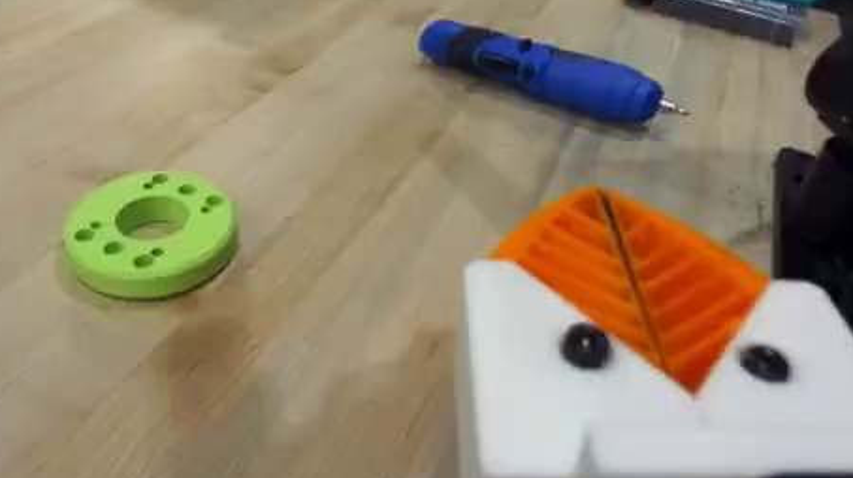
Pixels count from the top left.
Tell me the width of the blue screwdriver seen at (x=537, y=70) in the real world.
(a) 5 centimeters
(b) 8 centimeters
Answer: a
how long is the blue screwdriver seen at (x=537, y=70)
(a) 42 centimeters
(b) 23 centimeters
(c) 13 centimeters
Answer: b
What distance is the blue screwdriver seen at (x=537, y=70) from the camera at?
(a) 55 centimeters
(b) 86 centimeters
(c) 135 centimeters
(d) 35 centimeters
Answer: a
